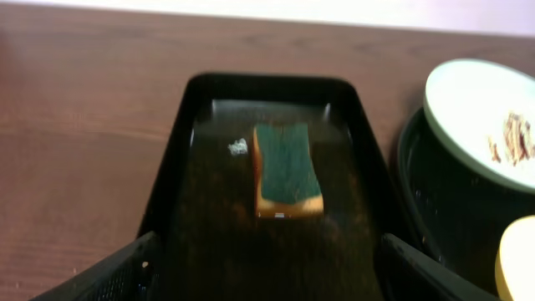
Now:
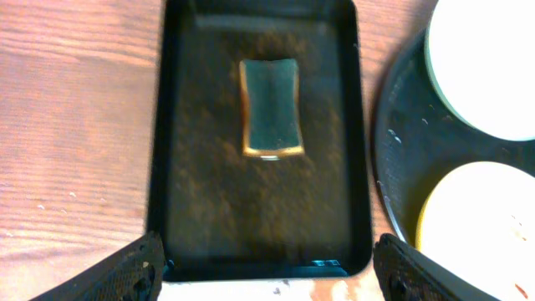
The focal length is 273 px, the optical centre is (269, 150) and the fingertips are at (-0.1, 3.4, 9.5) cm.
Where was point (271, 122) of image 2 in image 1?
[286, 175]
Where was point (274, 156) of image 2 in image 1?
[292, 215]
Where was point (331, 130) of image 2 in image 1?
[351, 192]
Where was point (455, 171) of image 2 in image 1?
[511, 227]
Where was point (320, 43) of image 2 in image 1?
[327, 121]
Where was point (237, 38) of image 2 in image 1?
[249, 117]
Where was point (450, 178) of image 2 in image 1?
[509, 237]
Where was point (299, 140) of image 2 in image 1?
[319, 191]
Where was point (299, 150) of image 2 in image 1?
[320, 205]
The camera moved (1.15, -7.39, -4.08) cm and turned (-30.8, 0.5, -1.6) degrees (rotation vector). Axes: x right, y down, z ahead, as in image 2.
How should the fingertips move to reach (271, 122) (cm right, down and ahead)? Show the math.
Match in image 1: (286, 175)
Lens distortion: small
Corrected for the turn = (286, 175) rotated by (30.8, -0.5, 1.6) degrees = (287, 20)
Shift in y = 20 − 122 = -102 px
Pixels from centre = 20 − 150 = -130 px
Depth = (focal length × move down − pixels from centre × move ahead) / shift = (273 × (-7.39) − (-130) × (-4.08)) / (-102) = (-2017.47 − 530.4) / (-102) = -2547.87 / (-102) = 25.0 cm
Right of the camera = (x − centre x) × depth / focal length = (271 − 269) × 25.0 / 273 = 0.2 cm
Down from the camera = (y − centre y) × depth / focal length = (122 − 150) × 25.0 / 273 = -2.6 cm
From the fingertips = (right, down, depth) − fingertips = (0.2, -2.6, 25.0) − (-0.1, 3.4, 9.5) = (0.3, -6.0, 15.5) cm
Would closing now pinch that exact spot? no
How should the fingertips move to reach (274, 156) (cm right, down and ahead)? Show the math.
Match in image 1: (292, 215)
Lens distortion: small
Corrected for the turn = (292, 215) rotated by (30.8, -0.5, 1.6) degrees = (290, 65)
Shift in y = 65 − 156 = -91 px
Pixels from centre = 65 − 150 = -85 px
Depth = (focal length × move down − pixels from centre × move ahead) / shift = (273 × (-7.39) − (-85) × (-4.08)) / (-91) = (-2017.47 − 346.8) / (-91) = -2364.27 / (-91) = 26.0 cm
Right of the camera = (x − centre x) × depth / focal length = (274 − 269) × 26.0 / 273 = 0.5 cm
Down from the camera = (y − centre y) × depth / focal length = (156 − 150) × 26.0 / 273 = 0.6 cm
From the fingertips = (right, down, depth) − fingertips = (0.5, 0.6, 26.0) − (-0.1, 3.4, 9.5) = (0.6, -2.8, 16.5) cm
Would closing now pinch that exact spot? no
